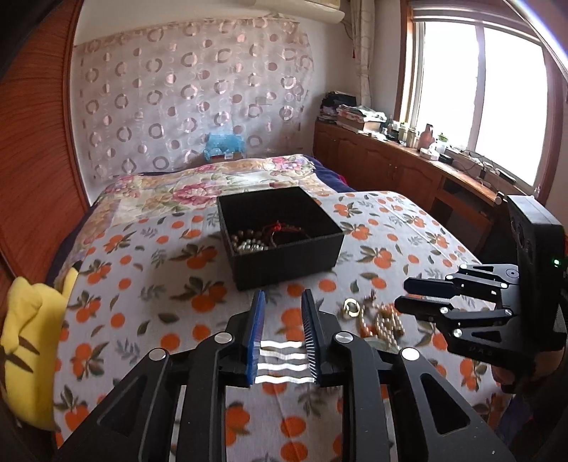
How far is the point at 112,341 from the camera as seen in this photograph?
16.0 centimetres

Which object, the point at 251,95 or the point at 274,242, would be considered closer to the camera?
the point at 274,242

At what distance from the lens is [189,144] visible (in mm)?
1746

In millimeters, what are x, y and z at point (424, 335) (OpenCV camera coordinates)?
(161, 106, 194)

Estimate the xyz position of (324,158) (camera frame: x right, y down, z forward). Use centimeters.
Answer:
(42.1, -85.3, 210.1)

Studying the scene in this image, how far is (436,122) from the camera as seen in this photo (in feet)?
4.372

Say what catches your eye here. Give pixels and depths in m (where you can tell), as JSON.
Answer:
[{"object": "wooden cabinet", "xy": [408, 167], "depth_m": 1.237}, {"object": "floral quilt", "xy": [220, 181], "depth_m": 1.172}, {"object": "gold ring", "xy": [351, 307]}, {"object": "black open box", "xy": [280, 242]}, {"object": "wooden headboard", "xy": [32, 142]}, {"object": "yellow plush toy", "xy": [32, 348]}]

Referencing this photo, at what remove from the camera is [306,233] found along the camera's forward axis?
314 millimetres

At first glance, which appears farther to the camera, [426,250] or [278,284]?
[426,250]

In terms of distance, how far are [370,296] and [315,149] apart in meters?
2.259

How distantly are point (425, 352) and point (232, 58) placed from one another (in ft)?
7.242

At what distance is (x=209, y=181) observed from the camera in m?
1.164

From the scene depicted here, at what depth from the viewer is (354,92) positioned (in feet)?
5.831

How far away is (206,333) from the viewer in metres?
0.191

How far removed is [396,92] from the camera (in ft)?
4.741

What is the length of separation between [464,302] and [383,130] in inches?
71.29

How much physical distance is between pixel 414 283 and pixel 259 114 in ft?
6.879

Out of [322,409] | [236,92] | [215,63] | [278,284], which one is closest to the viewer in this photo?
[322,409]
